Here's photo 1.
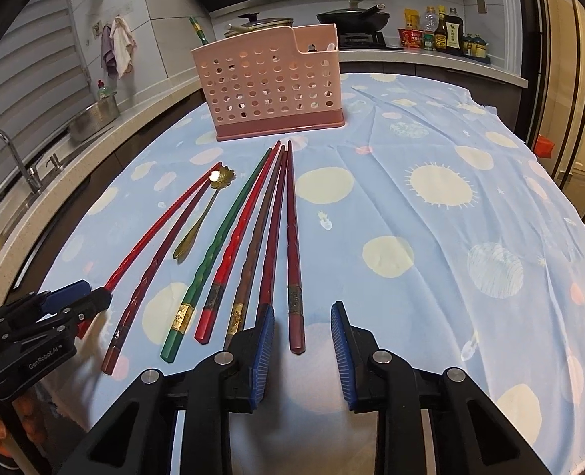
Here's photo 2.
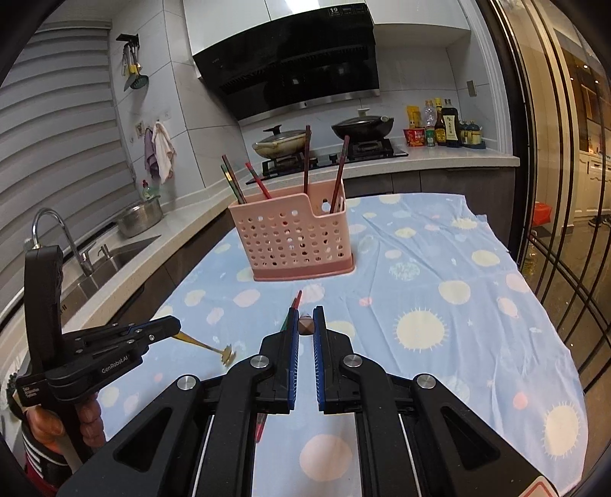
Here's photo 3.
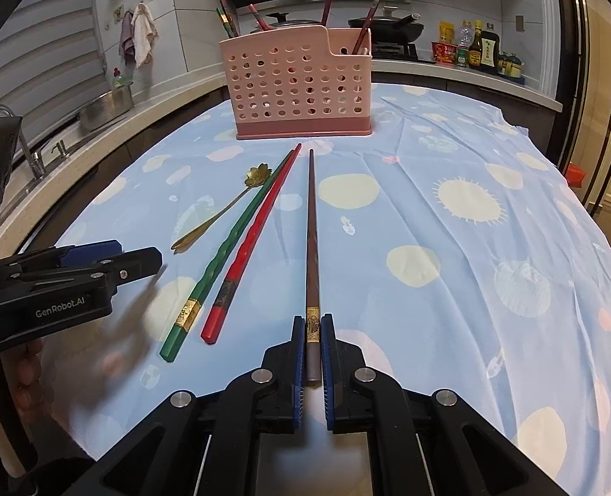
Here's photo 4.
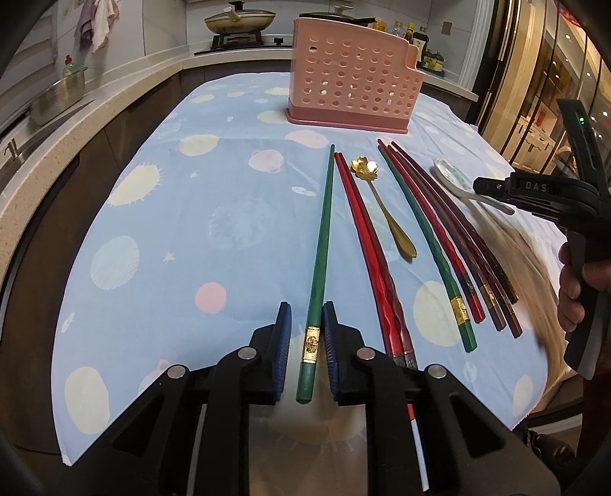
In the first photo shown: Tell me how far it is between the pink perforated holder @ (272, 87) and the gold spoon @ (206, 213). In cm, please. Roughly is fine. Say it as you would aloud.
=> Eighteen centimetres.
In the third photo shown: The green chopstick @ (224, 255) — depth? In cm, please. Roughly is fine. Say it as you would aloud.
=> Seventeen centimetres.
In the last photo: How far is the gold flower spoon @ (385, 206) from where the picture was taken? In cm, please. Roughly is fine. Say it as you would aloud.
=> Nineteen centimetres.
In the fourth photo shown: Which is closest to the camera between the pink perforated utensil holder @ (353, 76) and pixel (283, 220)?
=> Pixel (283, 220).
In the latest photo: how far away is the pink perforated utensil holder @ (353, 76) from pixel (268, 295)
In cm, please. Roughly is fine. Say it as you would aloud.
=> Twenty-seven centimetres.
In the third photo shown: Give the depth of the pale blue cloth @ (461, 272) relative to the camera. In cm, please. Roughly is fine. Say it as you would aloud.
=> Fourteen centimetres.
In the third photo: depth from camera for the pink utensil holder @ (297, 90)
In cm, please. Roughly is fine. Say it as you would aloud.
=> Twenty-eight centimetres.
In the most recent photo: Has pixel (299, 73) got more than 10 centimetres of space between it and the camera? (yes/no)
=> Yes.
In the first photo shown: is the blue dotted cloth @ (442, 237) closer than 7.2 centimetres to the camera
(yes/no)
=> No.
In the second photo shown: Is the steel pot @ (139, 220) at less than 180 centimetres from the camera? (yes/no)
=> Yes.
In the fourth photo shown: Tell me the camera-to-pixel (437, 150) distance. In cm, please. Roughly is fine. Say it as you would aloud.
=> Twenty-nine centimetres.
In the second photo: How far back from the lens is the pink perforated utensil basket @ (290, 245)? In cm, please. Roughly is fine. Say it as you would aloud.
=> Thirty-eight centimetres.
